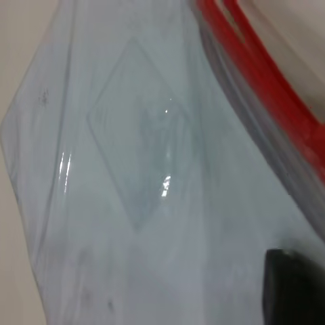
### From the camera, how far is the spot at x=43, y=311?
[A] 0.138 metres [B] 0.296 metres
B

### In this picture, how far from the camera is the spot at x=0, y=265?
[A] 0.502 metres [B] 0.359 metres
B

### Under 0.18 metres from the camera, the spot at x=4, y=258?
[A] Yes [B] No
B

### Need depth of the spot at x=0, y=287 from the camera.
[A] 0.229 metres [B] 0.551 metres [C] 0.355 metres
C

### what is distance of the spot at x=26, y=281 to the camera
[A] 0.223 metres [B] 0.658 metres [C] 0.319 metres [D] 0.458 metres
C

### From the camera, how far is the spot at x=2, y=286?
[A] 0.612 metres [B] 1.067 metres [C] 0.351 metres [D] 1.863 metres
C

